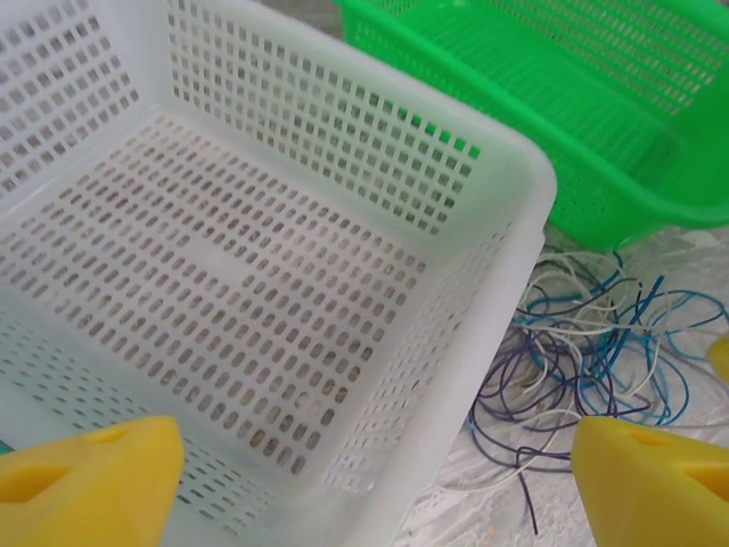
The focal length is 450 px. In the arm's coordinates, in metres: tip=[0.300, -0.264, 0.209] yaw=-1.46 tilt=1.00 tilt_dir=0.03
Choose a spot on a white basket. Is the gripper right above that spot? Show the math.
White basket: at (271, 245)
Going straight down, the gripper lands at: (343, 495)
Error right in the image ≈ -0.054 m
Error up in the image ≈ 0.168 m
Image right, in the arm's axes = (cos(yaw), sin(yaw)) = (cos(-1.46), sin(-1.46)) = (0.111, -0.994)
Image up, in the arm's axes = (-sin(yaw), cos(yaw)) = (0.994, 0.111)
Move = error right · image right + error up · image up = -0.054 · (0.111, -0.994) + 0.168 · (0.994, 0.111) = (0.161, 0.072) m
New position = tip + move = (0.300, -0.264) + (0.161, 0.072) = (0.461, -0.192) m
Length of the move = √(0.161² + 0.072²) = 0.176 m
Lined up (within 0.02 m)? 0.176 ≥ 0.02, so no
